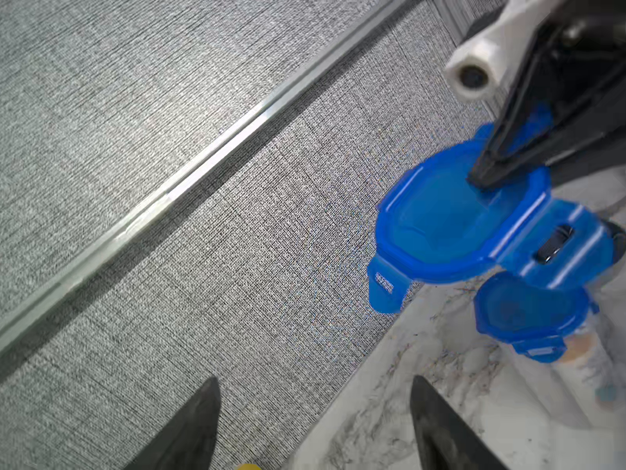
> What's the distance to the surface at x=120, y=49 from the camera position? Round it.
around 0.43 metres
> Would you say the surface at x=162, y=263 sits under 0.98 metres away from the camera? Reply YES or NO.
YES
